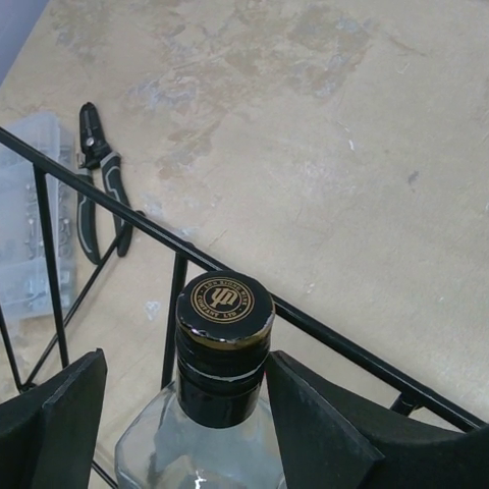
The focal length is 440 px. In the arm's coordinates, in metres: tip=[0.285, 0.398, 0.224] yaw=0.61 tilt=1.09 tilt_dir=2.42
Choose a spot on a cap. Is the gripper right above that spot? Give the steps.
Cap: pixel (224, 306)
Going straight down, the gripper lands at: (185, 358)
Error right in the picture ≈ 0.021 m
Error up in the picture ≈ 0.012 m
Picture right, in the arm's axes = (cos(yaw), sin(yaw)) = (cos(0.61), sin(0.61)) = (0.820, 0.573)
Picture up, in the arm's axes = (-sin(yaw), cos(yaw)) = (-0.573, 0.820)
Move = error right × picture right + error up × picture up = 0.021 × (0.820, 0.573) + 0.012 × (-0.573, 0.820) = (0.010, 0.022) m
Goal = tip + move = (0.285, 0.398) + (0.010, 0.022) = (0.295, 0.420) m
Distance to move = √(0.010² + 0.022²) = 0.024 m
Lined up (within 0.02 m)? 0.024 ≥ 0.02, so no
